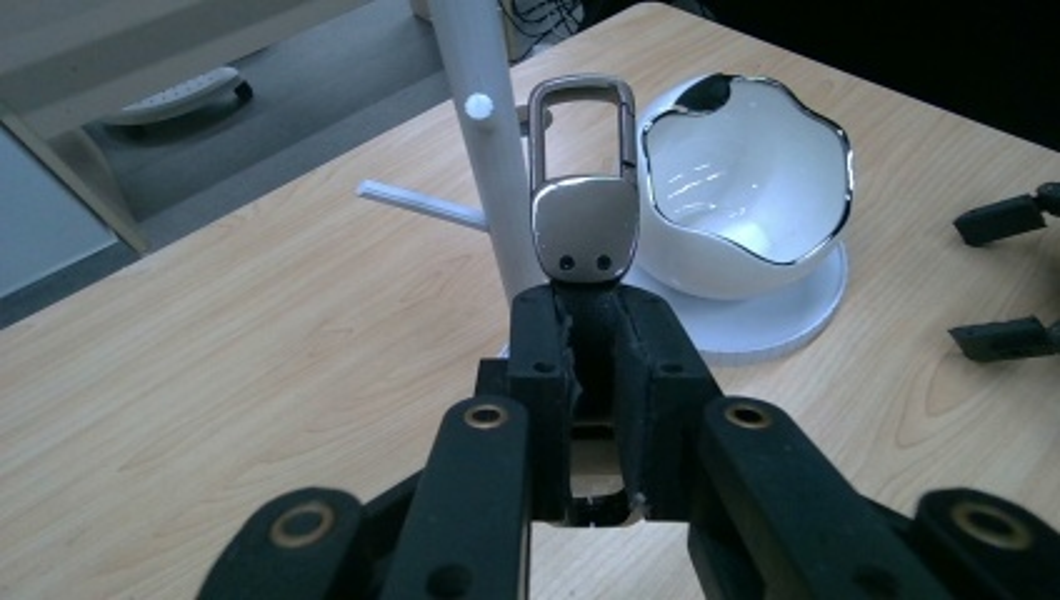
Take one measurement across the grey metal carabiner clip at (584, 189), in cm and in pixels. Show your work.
True size ≈ 4.3 cm
Edges: (578, 75), (589, 282)
Apparent size = √((589 − 578)² + (282 − 75)²) = 207 px
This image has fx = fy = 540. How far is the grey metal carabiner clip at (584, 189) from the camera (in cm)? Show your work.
Distance = focal length × true size ÷ apparent size = 540 × 4.3 ÷ 207 = 11.2 cm
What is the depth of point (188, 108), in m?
1.64
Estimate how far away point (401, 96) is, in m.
1.64
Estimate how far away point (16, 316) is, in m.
1.24
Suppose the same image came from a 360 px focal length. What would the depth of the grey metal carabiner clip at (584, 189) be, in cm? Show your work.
Distance = focal length × true size ÷ apparent size = 360 × 4.3 ÷ 207 = 7.5 cm
